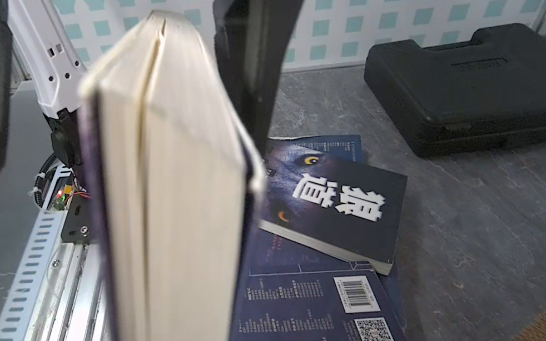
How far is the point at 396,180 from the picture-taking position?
515 mm

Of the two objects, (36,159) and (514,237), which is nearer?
(514,237)

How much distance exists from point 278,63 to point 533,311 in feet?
1.399

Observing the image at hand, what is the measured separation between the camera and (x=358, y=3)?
737 millimetres

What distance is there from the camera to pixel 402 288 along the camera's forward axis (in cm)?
45.5

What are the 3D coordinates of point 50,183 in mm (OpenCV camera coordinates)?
(-340, 20, 511)

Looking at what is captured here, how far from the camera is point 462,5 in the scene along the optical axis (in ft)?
2.566

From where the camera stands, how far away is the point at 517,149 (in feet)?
1.945

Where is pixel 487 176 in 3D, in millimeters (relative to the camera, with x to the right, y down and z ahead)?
(255, 4, 562)

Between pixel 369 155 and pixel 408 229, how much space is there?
0.116 metres

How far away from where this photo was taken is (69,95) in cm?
38.7

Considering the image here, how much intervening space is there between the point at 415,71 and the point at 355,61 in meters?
0.228

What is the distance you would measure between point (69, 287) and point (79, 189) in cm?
13.4

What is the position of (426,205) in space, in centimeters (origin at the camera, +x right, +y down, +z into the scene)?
(17.5, 3.7, 52.7)

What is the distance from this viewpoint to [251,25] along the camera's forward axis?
0.126 metres

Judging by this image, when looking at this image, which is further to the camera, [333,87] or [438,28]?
[438,28]

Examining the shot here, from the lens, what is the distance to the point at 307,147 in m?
0.560

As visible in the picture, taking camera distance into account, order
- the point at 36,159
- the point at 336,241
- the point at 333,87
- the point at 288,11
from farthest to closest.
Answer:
1. the point at 333,87
2. the point at 36,159
3. the point at 336,241
4. the point at 288,11

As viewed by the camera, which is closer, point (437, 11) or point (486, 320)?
point (486, 320)

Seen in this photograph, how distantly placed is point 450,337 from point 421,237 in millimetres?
105

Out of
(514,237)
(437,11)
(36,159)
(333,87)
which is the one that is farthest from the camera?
(437,11)

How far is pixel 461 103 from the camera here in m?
0.553

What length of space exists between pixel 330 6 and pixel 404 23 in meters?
0.149
